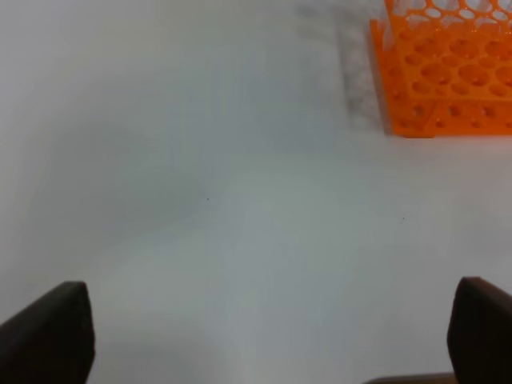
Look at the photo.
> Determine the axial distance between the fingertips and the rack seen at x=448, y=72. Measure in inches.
13.7 in
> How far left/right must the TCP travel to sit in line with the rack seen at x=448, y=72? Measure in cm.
16.9 cm right
